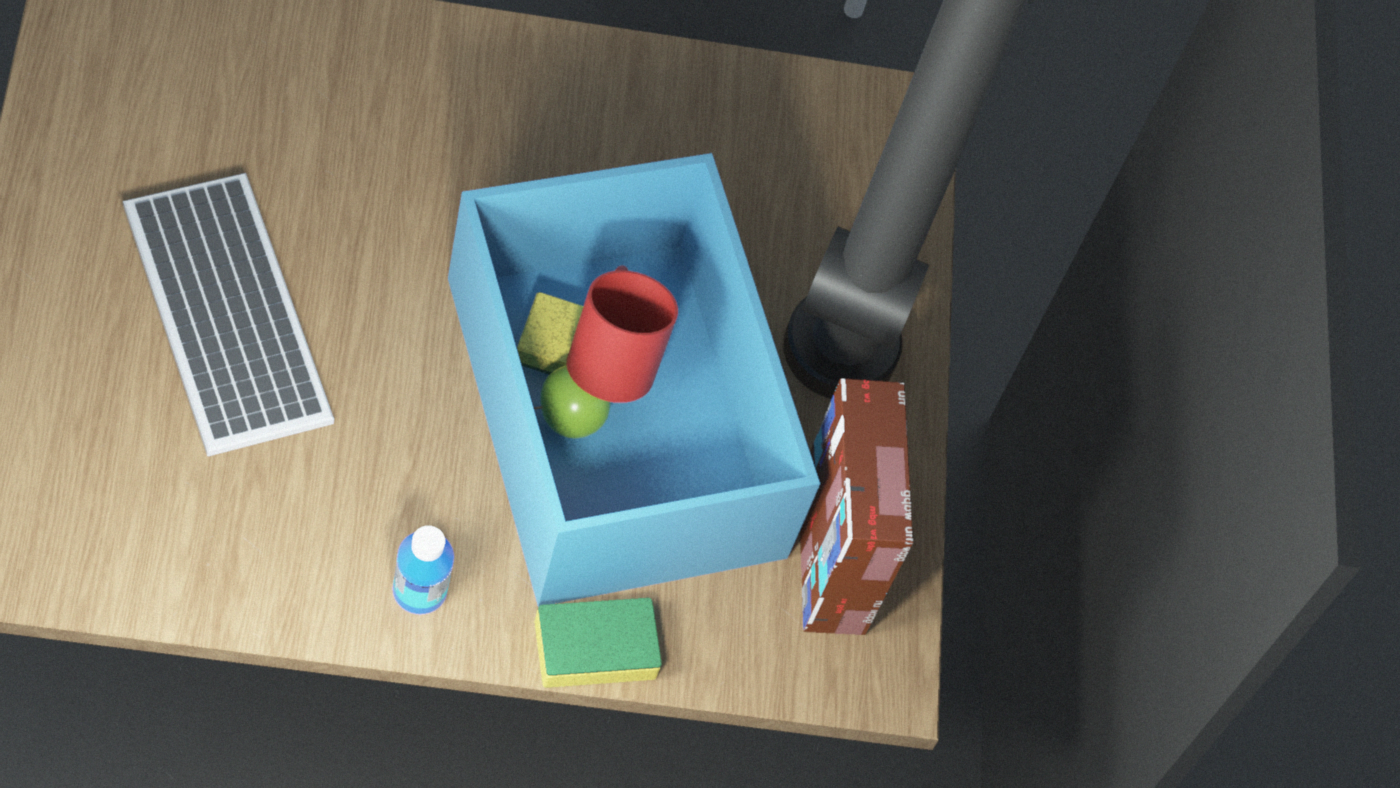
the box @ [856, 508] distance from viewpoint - 2.74 m
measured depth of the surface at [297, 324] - 2.97 m
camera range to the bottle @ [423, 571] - 2.78 m
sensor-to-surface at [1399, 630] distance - 3.91 m
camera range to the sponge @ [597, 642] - 2.83 m
